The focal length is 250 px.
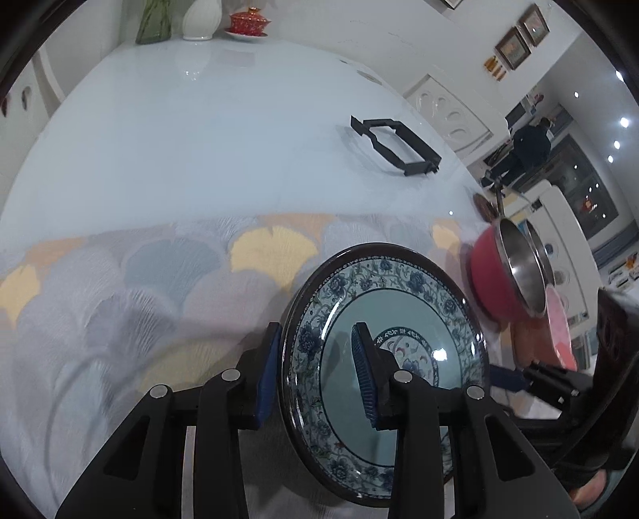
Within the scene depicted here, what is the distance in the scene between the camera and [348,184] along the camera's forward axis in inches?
9.36

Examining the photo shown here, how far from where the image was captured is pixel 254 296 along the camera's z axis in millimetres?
135

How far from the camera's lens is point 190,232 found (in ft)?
0.449

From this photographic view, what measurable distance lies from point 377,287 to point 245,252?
0.291 ft

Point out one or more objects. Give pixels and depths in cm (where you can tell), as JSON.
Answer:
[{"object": "blue-and-white floral plate", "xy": [403, 319], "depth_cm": 16.2}, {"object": "white table", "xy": [199, 139], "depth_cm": 19.1}, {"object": "patterned placemat", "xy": [139, 279], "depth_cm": 11.0}, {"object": "red lidded cup", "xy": [248, 22]}]

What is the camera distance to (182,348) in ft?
0.348

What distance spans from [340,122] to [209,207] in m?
0.242

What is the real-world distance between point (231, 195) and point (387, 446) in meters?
0.207

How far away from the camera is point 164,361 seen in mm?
99

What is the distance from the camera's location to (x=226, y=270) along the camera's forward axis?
0.441 feet

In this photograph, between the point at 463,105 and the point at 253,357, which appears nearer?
the point at 253,357

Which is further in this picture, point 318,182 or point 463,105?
point 463,105

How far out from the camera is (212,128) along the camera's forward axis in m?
0.204

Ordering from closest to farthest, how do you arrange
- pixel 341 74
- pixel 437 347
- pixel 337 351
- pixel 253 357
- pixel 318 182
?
pixel 253 357
pixel 337 351
pixel 437 347
pixel 318 182
pixel 341 74

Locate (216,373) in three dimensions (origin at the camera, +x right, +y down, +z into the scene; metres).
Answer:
(-0.051, 0.054, 0.108)

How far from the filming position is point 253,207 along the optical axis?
7.02 inches

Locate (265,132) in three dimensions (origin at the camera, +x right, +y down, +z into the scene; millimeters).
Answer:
(-55, -143, 230)

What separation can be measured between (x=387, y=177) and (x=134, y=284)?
0.279 m
